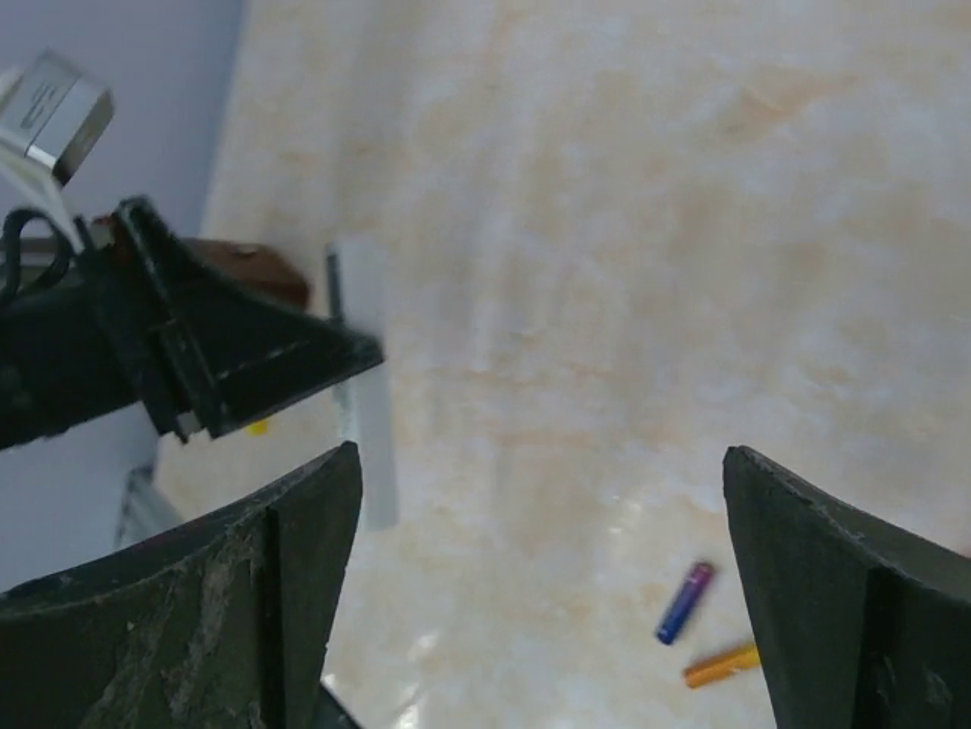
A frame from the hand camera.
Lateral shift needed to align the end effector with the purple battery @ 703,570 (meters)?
0.072 to the right
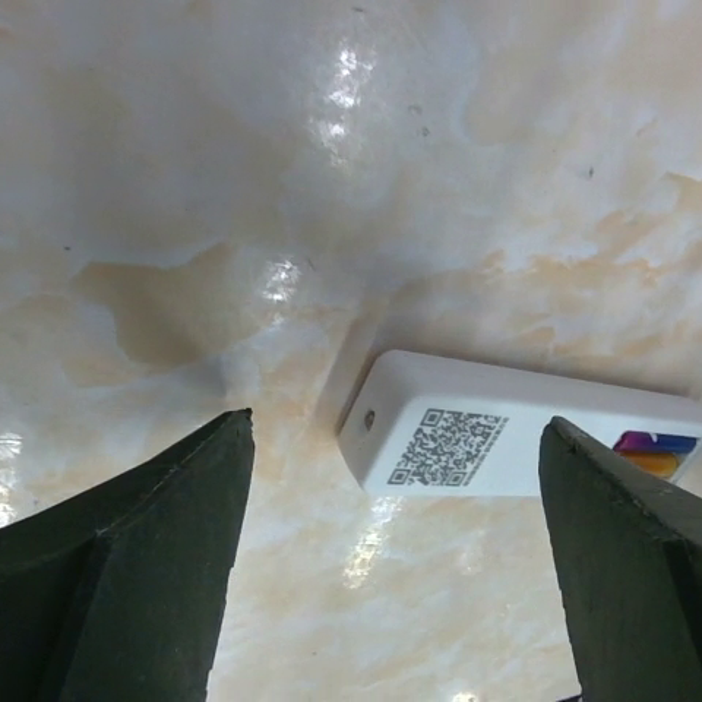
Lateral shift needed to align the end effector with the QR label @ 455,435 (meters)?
0.017 to the right
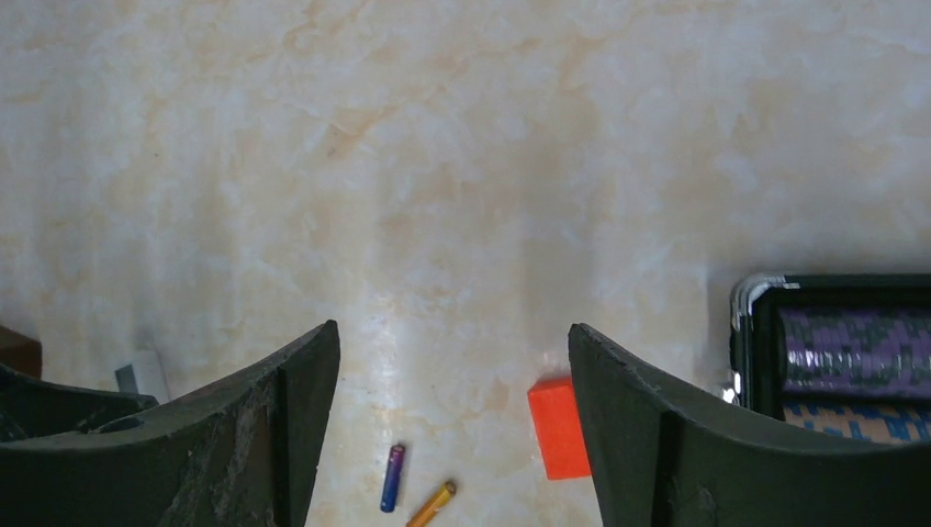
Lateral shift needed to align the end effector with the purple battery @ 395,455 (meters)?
0.042 to the left
